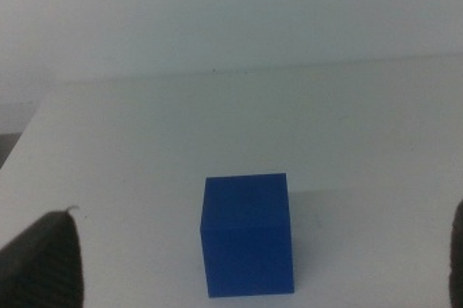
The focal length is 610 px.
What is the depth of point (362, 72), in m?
0.610
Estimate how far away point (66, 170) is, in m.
0.493
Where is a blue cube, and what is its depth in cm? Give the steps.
Position in the image: (247, 215)
Opposite edges: (242, 175), (249, 294)
Span in the image = √((249 - 242)² + (294 - 175)²) = 119 px
Physical span ≈ 6.9 cm
Depth = focal length × physical span / span in the image = 610 × 6.9 / 119 = 35.4 cm
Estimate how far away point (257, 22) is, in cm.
61.1
